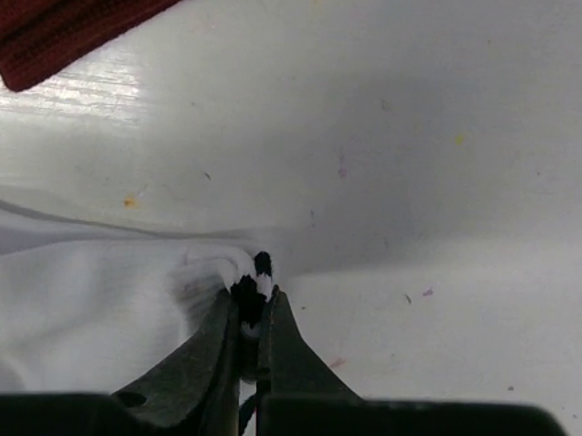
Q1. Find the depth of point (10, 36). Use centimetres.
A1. It's 9.4 centimetres away.

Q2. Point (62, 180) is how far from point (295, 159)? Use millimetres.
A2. The distance is about 61 millimetres.

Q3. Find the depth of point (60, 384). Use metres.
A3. I'd say 0.178 metres.

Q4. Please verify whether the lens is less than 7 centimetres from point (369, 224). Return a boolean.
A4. false

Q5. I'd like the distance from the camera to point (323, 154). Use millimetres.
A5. Point (323, 154) sits about 139 millimetres away.

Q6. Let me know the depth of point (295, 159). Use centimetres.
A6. Roughly 13.9 centimetres.

